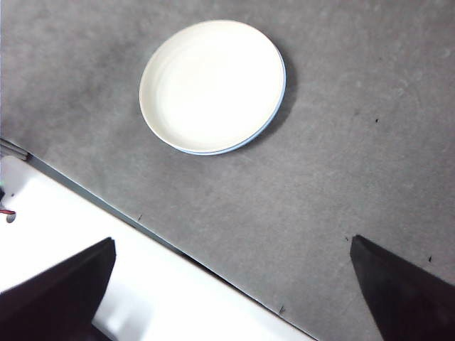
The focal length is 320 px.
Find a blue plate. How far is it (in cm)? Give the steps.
Location: (274, 114)
Opposite edges: (160, 139), (264, 35)
Size in pixels = √((264 − 160)² + (139 − 35)²) = 147 px
Actual size ≈ 20.0 cm
Distance from the camera = focal length × actual size ÷ size in pixels = 320 × 20.0 ÷ 147 = 43.5 cm
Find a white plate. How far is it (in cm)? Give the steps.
Location: (211, 85)
Opposite edges: (160, 139), (265, 35)
Size in pixels = √((265 − 160)² + (139 − 35)²) = 148 px
Actual size ≈ 20.0 cm
Distance from the camera = focal length × actual size ÷ size in pixels = 320 × 20.0 ÷ 148 = 43.2 cm
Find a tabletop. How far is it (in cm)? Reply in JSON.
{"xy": [341, 178], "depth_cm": 37.8}
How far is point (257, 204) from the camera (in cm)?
39.7
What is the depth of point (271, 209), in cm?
39.0
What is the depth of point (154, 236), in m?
0.430
